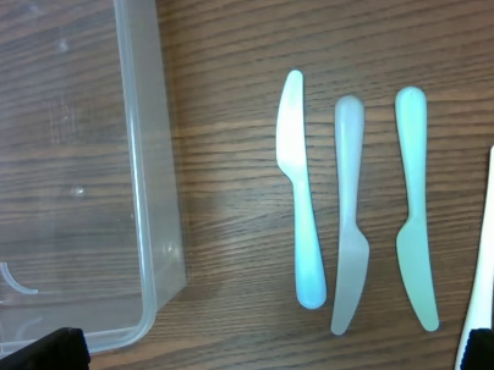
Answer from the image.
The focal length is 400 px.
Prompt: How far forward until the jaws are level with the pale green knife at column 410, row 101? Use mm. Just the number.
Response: 222

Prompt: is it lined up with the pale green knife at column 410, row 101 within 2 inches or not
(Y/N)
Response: N

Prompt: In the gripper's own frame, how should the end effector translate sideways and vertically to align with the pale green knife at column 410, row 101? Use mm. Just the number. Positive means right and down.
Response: 101, -20

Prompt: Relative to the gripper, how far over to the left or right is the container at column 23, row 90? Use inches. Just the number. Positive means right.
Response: -8.0

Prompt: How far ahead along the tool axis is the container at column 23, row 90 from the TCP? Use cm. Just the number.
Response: 25.9

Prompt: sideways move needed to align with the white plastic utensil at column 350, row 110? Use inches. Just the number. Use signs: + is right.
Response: 2.3

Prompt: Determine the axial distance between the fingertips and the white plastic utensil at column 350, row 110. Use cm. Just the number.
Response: 22.5

